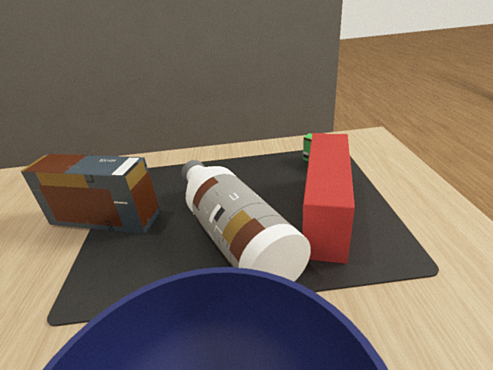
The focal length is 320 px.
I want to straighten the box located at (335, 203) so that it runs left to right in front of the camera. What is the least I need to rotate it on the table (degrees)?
77
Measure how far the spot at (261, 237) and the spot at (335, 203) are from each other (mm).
71
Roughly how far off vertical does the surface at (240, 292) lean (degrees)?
9
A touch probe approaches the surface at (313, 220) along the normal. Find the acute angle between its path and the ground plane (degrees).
0
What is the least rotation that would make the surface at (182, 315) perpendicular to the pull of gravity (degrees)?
67
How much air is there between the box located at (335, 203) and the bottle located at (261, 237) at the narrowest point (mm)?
7
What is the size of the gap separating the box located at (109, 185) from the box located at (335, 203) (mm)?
175
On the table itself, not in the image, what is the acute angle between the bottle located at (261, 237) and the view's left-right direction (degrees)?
60
